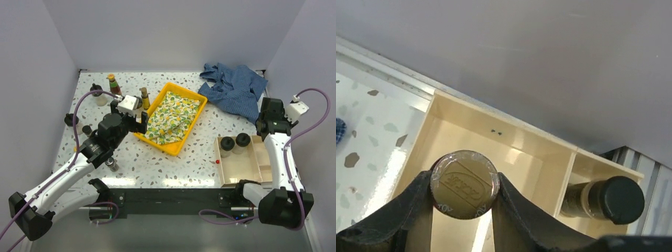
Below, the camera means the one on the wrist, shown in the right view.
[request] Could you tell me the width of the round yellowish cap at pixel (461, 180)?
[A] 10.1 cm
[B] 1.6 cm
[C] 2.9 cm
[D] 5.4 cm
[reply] C
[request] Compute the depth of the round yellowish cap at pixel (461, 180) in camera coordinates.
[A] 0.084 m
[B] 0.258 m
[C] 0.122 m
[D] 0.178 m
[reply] C
